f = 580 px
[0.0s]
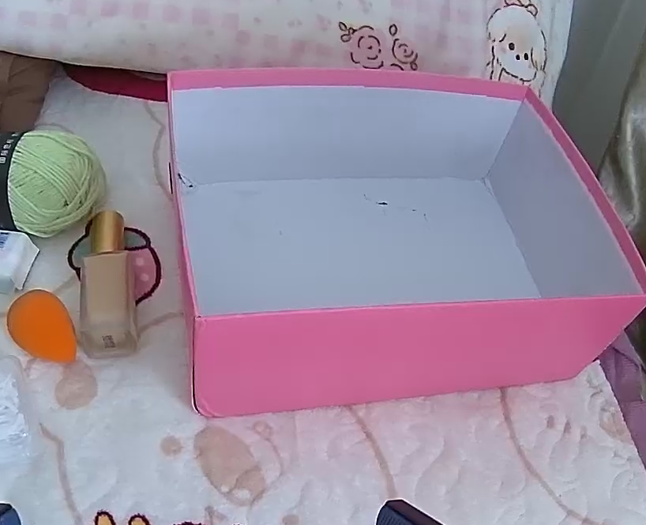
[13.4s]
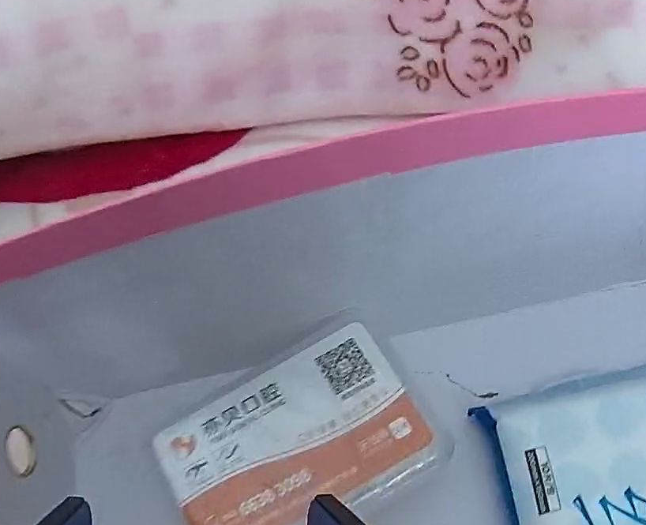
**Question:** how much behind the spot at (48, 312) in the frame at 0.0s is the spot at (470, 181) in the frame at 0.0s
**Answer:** Approx. 191 mm

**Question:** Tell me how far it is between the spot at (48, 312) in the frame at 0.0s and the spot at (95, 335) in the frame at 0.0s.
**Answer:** Approx. 34 mm

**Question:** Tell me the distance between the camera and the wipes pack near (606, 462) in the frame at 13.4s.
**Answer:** Approx. 169 mm

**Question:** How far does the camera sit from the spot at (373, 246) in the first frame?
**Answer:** Approx. 450 mm

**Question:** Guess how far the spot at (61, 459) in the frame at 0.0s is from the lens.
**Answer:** Approx. 302 mm

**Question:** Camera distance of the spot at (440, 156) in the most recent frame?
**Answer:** Approx. 142 mm

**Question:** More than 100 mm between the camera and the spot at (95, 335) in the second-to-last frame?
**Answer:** Yes

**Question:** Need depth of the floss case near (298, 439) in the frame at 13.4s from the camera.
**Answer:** Approx. 174 mm

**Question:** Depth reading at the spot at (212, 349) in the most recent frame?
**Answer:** Approx. 202 mm

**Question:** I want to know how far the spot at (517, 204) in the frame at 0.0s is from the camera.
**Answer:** Approx. 485 mm

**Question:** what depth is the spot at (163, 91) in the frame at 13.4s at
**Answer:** Approx. 249 mm

